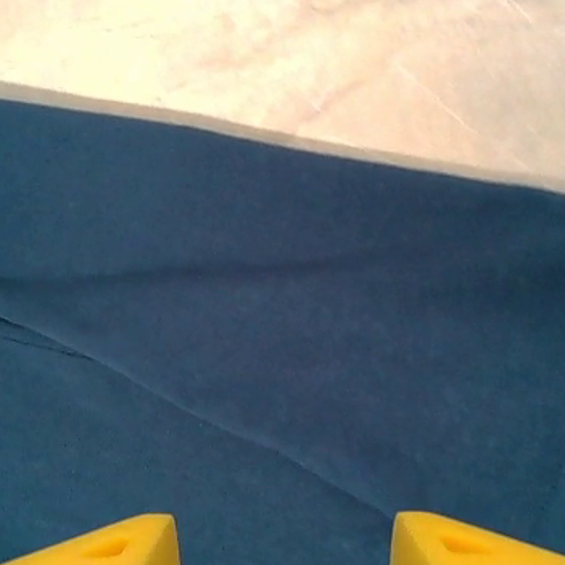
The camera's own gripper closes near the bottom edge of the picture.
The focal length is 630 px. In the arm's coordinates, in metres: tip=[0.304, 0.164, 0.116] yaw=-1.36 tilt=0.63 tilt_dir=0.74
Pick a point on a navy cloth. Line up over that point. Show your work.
Navy cloth: at (52, 322)
Spot straight below the gripper: (399, 447)
Offset right in the picture: about -0.127 m
Offset up in the picture: about 0.042 m
Picture right, in the arm's axes = (cos(yaw), sin(yaw)) = (cos(-1.36), sin(-1.36)) = (0.209, -0.978)
Picture up, in the arm's axes = (-sin(yaw), cos(yaw)) = (0.978, 0.209)
Move = offset right * picture right + offset up * picture up = -0.127 * (0.209, -0.978) + 0.042 * (0.978, 0.209) = (0.015, 0.133) m
Goal = tip + move = (0.304, 0.164) + (0.015, 0.133) = (0.319, 0.297) m
Distance to move = sqrt(0.015^2 + 0.133^2) = 0.134 m
Lined up before moving (within 0.02 m)? 0.134 >= 0.02, so no
